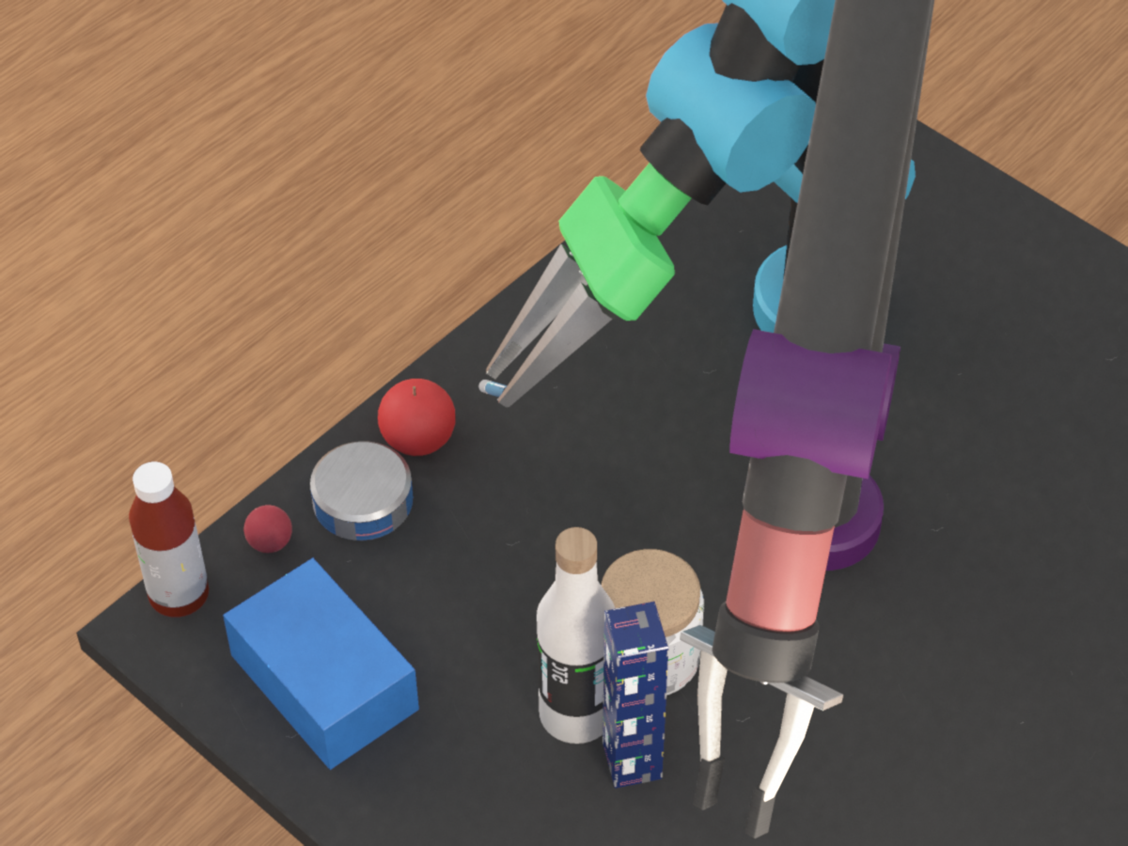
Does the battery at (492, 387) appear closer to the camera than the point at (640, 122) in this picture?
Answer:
yes
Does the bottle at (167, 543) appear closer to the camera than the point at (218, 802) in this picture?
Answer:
yes
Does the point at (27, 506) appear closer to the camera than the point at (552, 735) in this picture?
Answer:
no
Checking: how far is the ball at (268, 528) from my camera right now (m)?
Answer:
2.03 m
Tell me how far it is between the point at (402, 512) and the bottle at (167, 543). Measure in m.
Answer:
0.22 m
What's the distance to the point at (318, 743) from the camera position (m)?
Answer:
1.91 m
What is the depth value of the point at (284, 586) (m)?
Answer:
1.96 m
